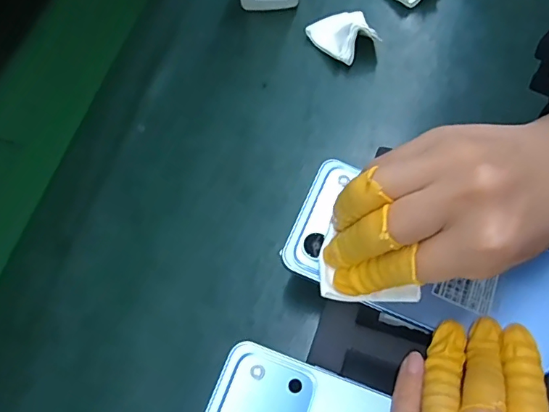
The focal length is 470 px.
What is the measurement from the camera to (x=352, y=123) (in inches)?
14.23

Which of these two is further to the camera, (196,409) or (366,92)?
(366,92)

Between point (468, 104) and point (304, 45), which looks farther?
point (304, 45)

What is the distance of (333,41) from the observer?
1.263 ft

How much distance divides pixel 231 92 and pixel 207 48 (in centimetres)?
5.1

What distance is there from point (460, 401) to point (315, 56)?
0.289 metres

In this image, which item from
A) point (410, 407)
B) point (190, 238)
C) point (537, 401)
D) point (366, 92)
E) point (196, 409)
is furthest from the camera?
point (366, 92)

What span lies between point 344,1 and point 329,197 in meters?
0.226

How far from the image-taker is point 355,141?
1.153 feet

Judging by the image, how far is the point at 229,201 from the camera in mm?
336

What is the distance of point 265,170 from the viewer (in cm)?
34.5

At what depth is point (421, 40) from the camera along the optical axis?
1.271 ft

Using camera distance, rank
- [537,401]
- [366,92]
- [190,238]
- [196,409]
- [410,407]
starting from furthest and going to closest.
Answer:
[366,92] > [190,238] > [196,409] > [410,407] > [537,401]

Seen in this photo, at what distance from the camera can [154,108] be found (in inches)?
14.85

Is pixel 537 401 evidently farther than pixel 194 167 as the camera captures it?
No

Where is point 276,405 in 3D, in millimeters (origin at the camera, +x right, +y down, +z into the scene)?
(2, 99, 232)

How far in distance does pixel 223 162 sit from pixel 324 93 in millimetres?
104

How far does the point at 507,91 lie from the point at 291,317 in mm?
231

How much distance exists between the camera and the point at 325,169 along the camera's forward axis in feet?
0.941

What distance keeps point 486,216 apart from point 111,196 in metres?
0.259

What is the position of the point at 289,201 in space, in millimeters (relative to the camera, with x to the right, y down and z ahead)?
(12, -4, 330)

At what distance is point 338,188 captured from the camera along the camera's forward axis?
281mm

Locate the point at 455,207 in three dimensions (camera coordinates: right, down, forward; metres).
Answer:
(0.075, 0.000, 0.188)
